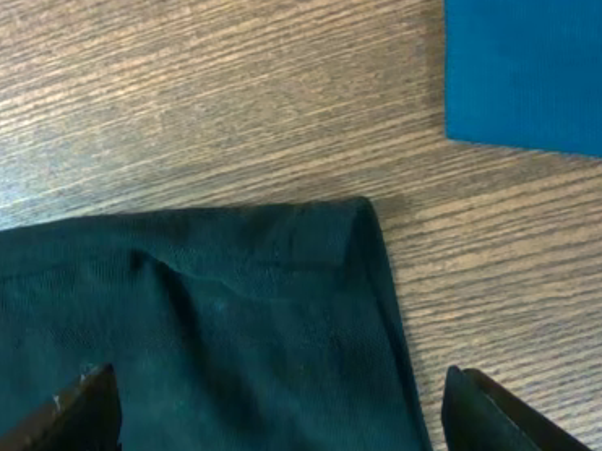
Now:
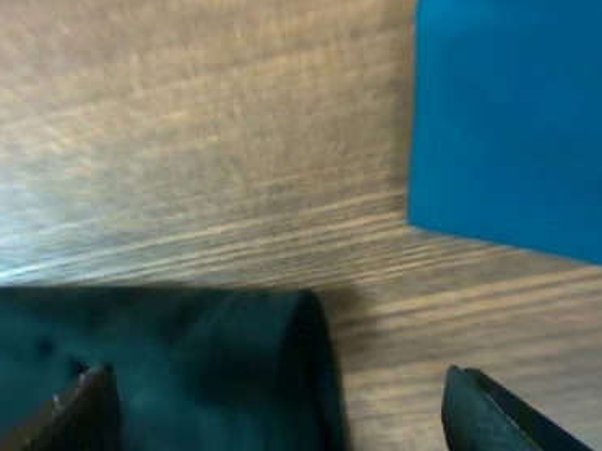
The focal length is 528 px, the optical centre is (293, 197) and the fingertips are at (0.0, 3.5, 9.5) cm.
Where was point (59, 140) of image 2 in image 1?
[125, 88]
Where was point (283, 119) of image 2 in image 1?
[326, 54]
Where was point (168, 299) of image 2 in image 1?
[243, 214]
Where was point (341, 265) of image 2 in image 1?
[388, 178]
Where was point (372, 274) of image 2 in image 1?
[416, 184]
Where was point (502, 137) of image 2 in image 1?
[526, 54]
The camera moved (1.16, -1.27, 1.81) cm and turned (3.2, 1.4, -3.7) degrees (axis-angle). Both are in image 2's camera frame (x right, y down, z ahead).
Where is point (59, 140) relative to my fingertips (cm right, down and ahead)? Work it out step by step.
Same point in image 1: (125, 88)
Lens distortion: small
Without the rotation = (125, 88) rotated by (-3.2, -1.4, 3.7) degrees = (119, 107)
Parallax in x = 119 - 59 = 60 px
Pixels from centre = 119 - 293 = -174 px
Depth = (focal length * move right - pixels from centre * move ahead) / parallax = (528 * 1.16 - (-174) * 1.81) / 60 = (612.48 - (-314.94)) / 60 = 927.42 / 60 = 15.5 cm
Right of the camera = (x - centre x) * depth / focal length = (59 - 293) * 15.5 / 528 = -6.9 cm
Down from the camera = (y - centre y) * depth / focal length = (140 - 197) * 15.5 / 528 = -1.7 cm
From the fingertips = (right, down, depth) - fingertips = (-6.9, -1.7, 15.5) - (0.0, 3.5, 9.5) = (-6.9, -5.2, 6.0) cm
Is that point where the fingertips would close? no
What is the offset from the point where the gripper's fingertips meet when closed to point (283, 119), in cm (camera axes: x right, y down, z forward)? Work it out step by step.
Same point in image 1: (326, 54)
Lens distortion: small
Without the rotation = (326, 54) rotated by (-3.2, -1.4, 3.7) degrees = (321, 87)
Parallax in x = 321 - 283 = 38 px
Pixels from centre = 321 - 293 = 28 px
Depth = (focal length * move right - pixels from centre * move ahead) / parallax = (528 * 1.16 - 28 * 1.81) / 38 = (612.48 - 50.68) / 38 = 561.8 / 38 = 14.8 cm
Right of the camera = (x - centre x) * depth / focal length = (283 - 293) * 14.8 / 528 = -0.3 cm
Down from the camera = (y - centre y) * depth / focal length = (119 - 197) * 14.8 / 528 = -2.2 cm
From the fingertips = (right, down, depth) - fingertips = (-0.3, -2.2, 14.8) - (0.0, 3.5, 9.5) = (-0.3, -5.7, 5.3) cm
Is that point where the fingertips would close? no
